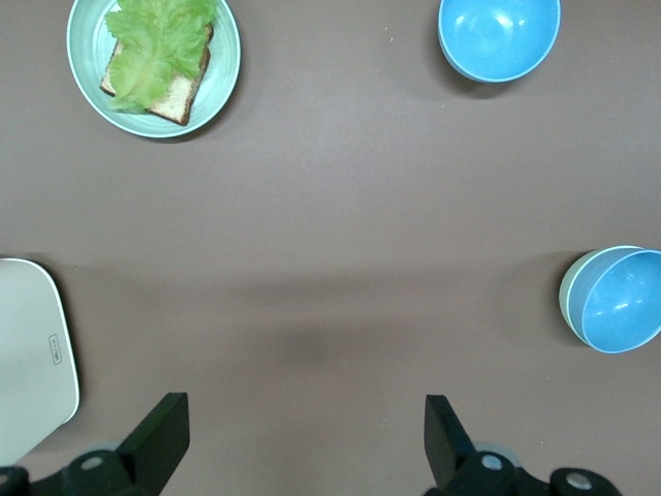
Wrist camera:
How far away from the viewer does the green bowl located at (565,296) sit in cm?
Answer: 49.8 cm
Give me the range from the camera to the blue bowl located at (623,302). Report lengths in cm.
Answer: 51.7 cm
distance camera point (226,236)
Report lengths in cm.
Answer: 51.4 cm
